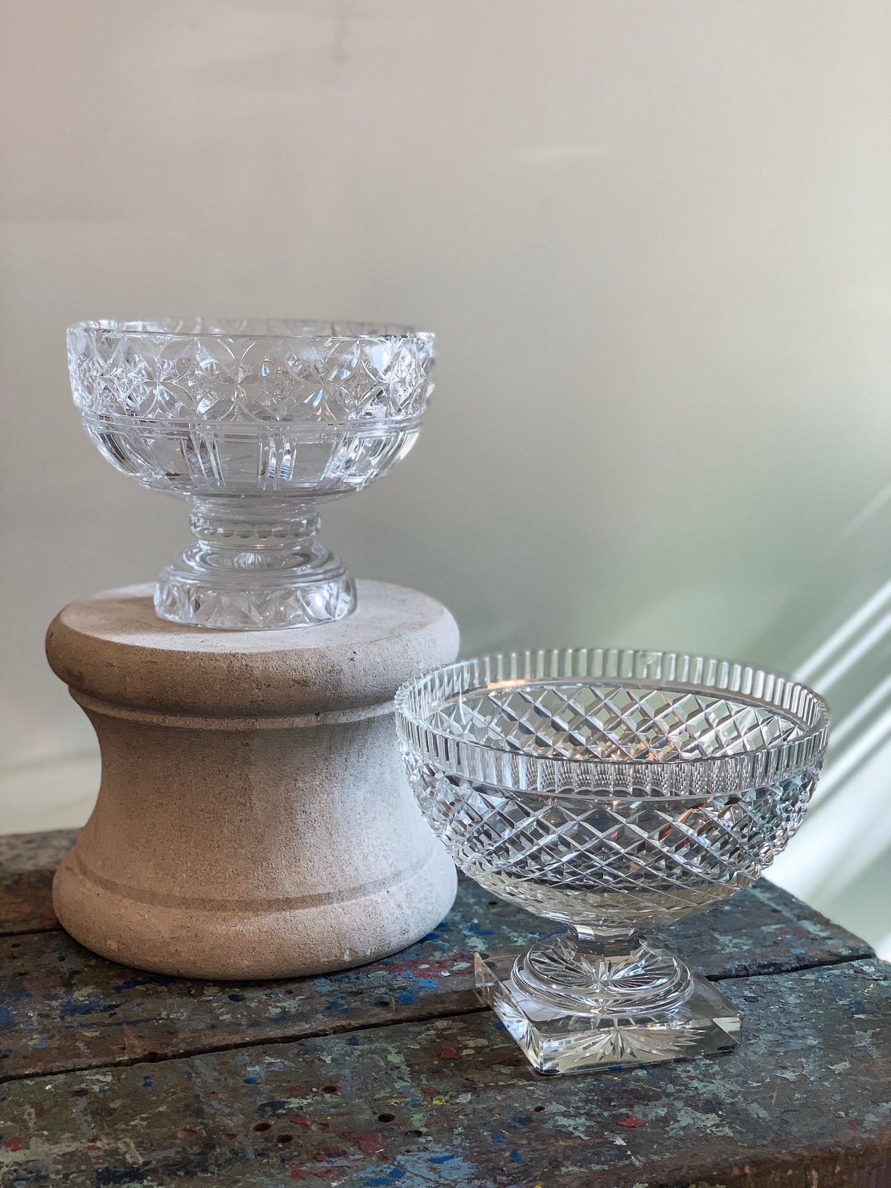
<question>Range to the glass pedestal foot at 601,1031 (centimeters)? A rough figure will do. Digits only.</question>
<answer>95</answer>
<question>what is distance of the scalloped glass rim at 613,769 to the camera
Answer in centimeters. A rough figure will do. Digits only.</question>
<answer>95</answer>
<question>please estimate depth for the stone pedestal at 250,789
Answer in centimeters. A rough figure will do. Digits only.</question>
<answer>102</answer>
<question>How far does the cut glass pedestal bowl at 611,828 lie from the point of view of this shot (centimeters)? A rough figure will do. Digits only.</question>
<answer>90</answer>
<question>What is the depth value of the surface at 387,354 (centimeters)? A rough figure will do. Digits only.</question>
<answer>102</answer>
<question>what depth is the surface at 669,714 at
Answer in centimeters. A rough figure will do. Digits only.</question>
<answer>107</answer>
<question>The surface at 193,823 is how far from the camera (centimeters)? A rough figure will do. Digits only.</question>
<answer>103</answer>
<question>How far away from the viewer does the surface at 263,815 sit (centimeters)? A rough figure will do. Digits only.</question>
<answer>103</answer>
